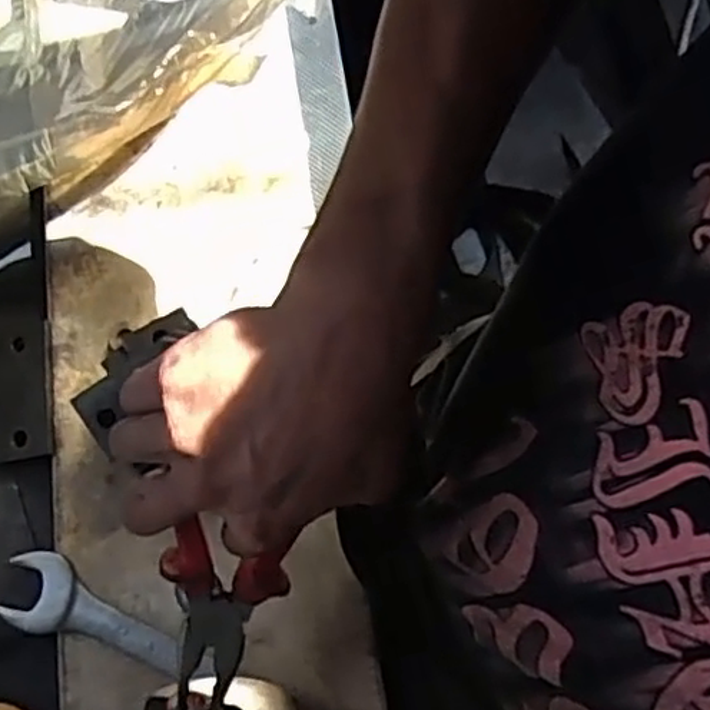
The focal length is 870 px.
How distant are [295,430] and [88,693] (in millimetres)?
329

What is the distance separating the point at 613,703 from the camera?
1.071 feet

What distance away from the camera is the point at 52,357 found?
0.608 metres

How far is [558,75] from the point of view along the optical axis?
13.58 inches

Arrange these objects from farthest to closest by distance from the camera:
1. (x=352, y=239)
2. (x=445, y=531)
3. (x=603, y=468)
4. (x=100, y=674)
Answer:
(x=100, y=674), (x=445, y=531), (x=603, y=468), (x=352, y=239)

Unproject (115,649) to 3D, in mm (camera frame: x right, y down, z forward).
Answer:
(-157, 191, 555)

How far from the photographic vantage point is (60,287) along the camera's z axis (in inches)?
24.54

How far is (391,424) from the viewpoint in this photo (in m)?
0.337

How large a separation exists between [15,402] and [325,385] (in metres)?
0.364

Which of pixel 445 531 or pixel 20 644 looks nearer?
pixel 445 531

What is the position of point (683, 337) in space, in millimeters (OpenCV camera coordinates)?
(115, -7, 328)

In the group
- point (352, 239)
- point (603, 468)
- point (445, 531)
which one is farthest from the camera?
point (445, 531)

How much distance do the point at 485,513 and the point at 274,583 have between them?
0.101m

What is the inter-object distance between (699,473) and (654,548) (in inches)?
1.26

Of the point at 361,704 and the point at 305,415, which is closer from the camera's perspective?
the point at 305,415

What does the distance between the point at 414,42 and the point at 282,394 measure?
14.1 centimetres

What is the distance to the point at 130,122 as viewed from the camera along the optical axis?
1.808ft

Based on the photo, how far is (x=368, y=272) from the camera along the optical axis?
313mm

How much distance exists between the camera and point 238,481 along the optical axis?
33.0cm

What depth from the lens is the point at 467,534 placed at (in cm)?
41.2

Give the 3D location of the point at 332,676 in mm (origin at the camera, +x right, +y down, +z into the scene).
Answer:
(-17, 209, 577)

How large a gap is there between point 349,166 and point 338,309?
5.8 cm

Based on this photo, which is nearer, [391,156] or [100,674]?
[391,156]
